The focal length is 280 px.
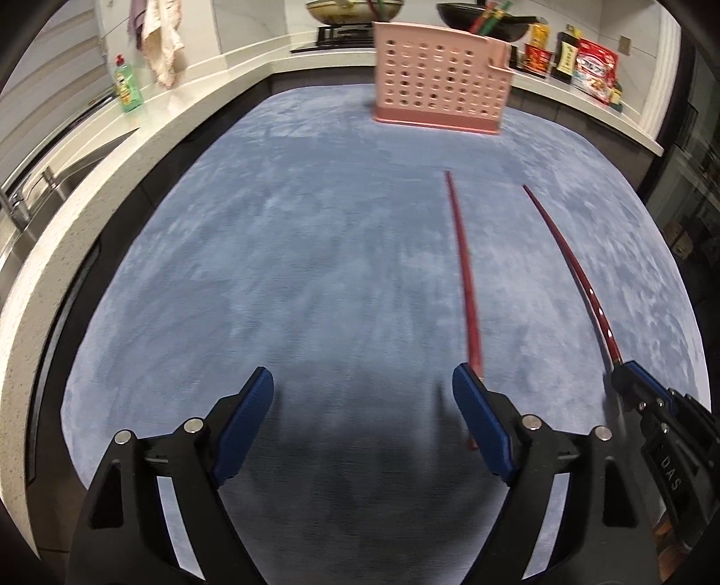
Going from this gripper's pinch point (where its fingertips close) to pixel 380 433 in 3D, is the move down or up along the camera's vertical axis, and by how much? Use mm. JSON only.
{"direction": "down", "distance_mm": 37}

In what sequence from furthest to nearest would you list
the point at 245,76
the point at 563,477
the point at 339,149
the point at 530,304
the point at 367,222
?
the point at 245,76, the point at 339,149, the point at 367,222, the point at 530,304, the point at 563,477

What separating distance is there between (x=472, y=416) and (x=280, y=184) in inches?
9.45

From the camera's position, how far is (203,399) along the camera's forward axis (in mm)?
135

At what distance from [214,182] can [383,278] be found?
21.6 centimetres

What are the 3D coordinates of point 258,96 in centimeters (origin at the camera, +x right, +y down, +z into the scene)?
(-24.4, -46.6, 50.7)

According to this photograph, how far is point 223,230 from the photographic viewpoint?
0.682 ft

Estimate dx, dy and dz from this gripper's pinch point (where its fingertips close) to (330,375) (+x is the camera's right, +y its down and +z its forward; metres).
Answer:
(-0.016, 0.011, 0.014)

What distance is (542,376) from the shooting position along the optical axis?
13.9 cm

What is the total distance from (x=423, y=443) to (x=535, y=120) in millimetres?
576

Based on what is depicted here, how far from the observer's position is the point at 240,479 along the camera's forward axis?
0.366 feet

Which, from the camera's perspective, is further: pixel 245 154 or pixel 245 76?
pixel 245 76

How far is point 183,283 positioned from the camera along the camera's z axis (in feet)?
0.589

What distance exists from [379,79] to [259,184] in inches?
8.05

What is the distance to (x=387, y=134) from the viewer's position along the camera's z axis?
297 millimetres

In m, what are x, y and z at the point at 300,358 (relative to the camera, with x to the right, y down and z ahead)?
(-0.034, 0.037, 0.150)

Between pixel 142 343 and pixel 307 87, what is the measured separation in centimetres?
53.9

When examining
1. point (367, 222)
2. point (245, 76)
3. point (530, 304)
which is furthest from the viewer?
point (245, 76)

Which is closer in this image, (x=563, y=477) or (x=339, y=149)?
(x=563, y=477)

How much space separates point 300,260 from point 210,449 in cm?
14.2

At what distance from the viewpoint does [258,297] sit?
172 millimetres

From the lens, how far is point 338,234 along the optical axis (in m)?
0.200

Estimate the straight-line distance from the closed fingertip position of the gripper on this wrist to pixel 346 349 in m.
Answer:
0.024

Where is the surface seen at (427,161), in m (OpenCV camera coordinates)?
(0.069, -0.135, 0.260)

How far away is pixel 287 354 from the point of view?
0.495 ft

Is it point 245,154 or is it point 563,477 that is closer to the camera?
point 563,477

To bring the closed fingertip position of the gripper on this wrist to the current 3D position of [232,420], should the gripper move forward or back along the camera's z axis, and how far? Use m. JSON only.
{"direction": "back", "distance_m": 0.055}
